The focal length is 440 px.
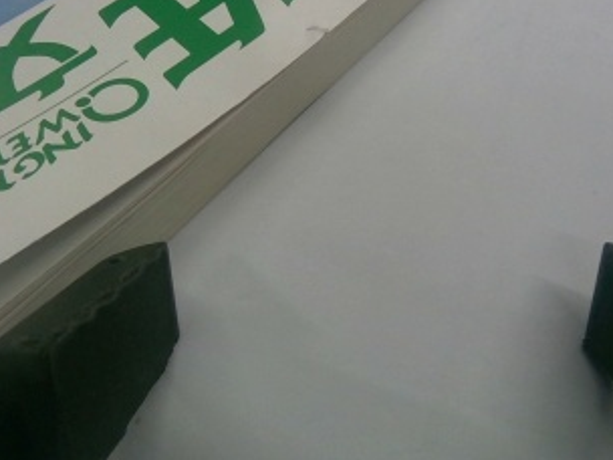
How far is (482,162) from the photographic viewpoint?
11.7cm

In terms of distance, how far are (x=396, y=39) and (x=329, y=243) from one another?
77 millimetres

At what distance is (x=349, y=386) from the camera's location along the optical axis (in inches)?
3.61

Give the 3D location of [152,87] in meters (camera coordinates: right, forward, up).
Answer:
(-0.037, 0.109, 0.034)

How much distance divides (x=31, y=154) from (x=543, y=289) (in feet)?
0.390

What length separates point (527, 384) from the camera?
3.51 inches

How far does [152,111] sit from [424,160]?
7.0 centimetres

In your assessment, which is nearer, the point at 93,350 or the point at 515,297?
the point at 93,350

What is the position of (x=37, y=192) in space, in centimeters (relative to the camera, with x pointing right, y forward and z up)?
(-5.5, 9.4, 0.8)

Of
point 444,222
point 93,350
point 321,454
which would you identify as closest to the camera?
point 93,350

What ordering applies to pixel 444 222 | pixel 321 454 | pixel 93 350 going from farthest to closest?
1. pixel 444 222
2. pixel 321 454
3. pixel 93 350

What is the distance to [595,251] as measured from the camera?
0.336 ft

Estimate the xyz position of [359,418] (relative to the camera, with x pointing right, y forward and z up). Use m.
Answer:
(0.011, 0.089, -0.039)

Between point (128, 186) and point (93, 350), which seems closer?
point (93, 350)

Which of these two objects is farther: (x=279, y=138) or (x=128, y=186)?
(x=279, y=138)

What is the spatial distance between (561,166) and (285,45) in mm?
81

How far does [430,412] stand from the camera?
3.47 inches

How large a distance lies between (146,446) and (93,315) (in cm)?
3.9

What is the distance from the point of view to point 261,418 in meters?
0.090

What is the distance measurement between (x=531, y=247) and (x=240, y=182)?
0.076 meters

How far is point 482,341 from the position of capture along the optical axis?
94 millimetres

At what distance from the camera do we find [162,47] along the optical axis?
11.6 cm

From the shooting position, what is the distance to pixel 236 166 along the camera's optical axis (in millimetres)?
116
